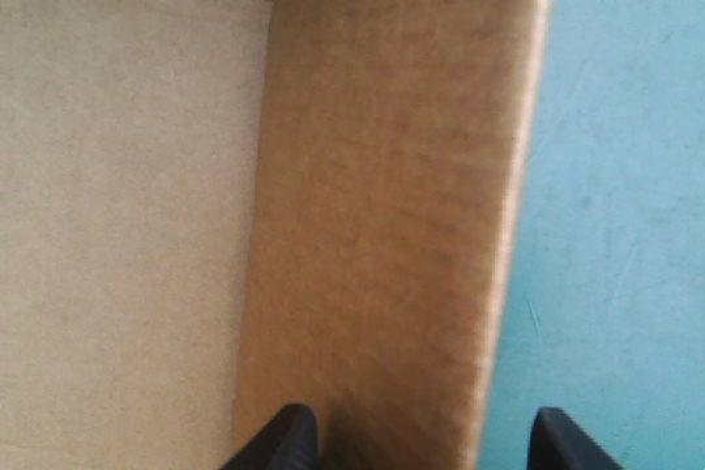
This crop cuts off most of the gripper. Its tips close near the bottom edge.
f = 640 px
Give the straight-line distance between the box at (393, 197) and the tool tip. (Unit: inches) Just the number.
1.9
